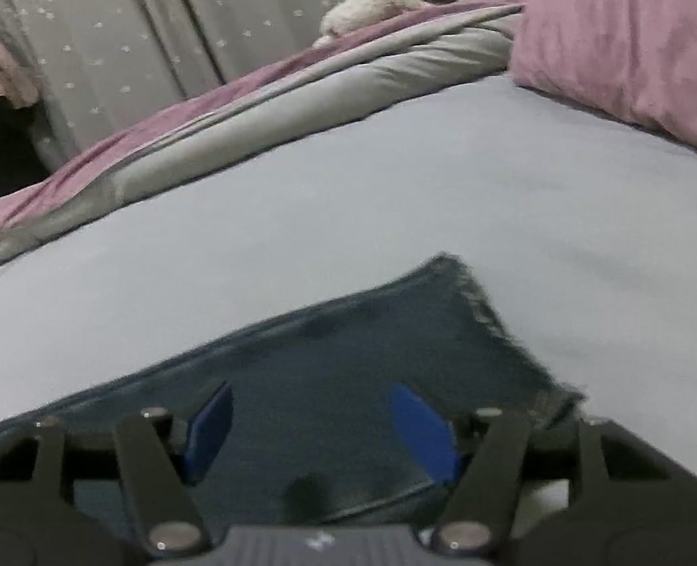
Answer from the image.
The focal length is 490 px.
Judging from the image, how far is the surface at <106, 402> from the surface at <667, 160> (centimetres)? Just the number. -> 35.3
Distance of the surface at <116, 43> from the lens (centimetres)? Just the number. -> 186.7
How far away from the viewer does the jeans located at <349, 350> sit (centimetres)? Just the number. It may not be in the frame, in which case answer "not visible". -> 19.1
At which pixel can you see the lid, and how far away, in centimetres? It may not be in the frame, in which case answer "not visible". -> not visible
